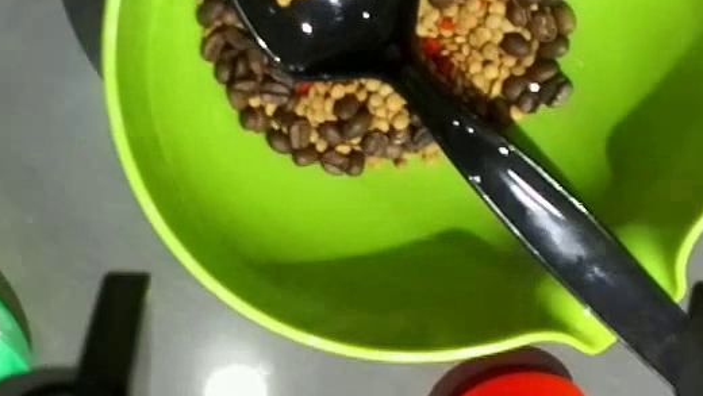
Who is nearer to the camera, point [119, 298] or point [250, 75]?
Point [119, 298], it seems.
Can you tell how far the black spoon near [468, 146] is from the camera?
It's roughly 11.4 inches from the lens.
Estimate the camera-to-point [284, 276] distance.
Approximately 12.6 inches.
